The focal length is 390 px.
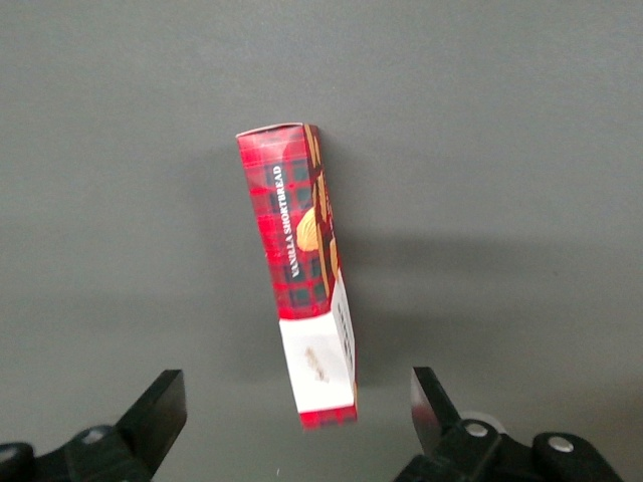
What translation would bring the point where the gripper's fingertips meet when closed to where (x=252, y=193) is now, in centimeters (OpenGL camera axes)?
(-3.0, 8.3, -6.4)

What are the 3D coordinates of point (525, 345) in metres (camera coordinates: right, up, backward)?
(0.189, -0.093, -0.363)

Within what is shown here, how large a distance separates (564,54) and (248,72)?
244 mm

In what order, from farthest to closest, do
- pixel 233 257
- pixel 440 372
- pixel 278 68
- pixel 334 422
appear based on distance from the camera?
pixel 440 372 → pixel 233 257 → pixel 278 68 → pixel 334 422

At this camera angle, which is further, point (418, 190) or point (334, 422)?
point (418, 190)

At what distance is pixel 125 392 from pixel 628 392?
493 mm

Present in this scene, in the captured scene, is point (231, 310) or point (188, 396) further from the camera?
point (188, 396)

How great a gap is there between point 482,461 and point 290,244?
0.160 metres

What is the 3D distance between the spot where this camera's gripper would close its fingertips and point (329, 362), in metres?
0.095

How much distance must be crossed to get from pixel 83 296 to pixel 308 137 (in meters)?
0.274

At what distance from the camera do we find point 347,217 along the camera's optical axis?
337mm

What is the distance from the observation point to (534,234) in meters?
0.335

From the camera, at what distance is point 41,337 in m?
0.378

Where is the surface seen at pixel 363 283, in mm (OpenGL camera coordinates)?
(35, -34, -352)

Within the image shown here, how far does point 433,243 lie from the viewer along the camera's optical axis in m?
0.340

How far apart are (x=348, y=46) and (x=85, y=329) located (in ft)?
1.148

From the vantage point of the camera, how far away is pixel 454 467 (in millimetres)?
85

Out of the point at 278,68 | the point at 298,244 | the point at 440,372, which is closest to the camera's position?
the point at 298,244

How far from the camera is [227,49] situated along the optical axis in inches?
11.94

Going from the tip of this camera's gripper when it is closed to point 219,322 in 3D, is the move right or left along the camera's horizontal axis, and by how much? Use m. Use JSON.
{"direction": "left", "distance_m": 0.087}

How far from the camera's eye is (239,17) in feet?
0.974

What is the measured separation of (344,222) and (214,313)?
149 millimetres

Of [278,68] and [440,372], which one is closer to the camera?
[278,68]

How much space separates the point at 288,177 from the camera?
0.222 metres

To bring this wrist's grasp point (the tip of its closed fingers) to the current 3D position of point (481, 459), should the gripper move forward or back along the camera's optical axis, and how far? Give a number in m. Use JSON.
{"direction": "back", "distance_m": 0.072}

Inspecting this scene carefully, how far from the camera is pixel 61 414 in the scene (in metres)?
0.401

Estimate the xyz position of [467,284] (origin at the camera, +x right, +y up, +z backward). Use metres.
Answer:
(0.129, -0.034, -0.349)
